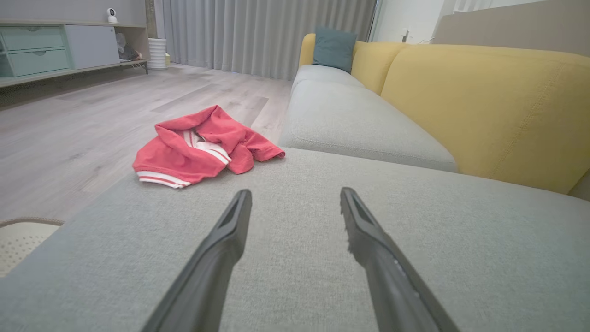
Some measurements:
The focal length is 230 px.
Which direction, right or left, would you tug the garment located at x=203, y=143 to get it nearer the middle of the image?
Answer: right
If the garment located at x=203, y=143 were pushed directly away from the centre of the photo, which way would it move in the image, right or left?
Answer: left
To push the yellow back cushion located at x=496, y=99 off the farther of the photo's left and right edges, which side of it do I poke, right or left?
Answer: right
Hooking the yellow back cushion located at x=496, y=99 and towing it leftward across the picture would take it which way, toward the centre or away from the centre?
Answer: toward the centre
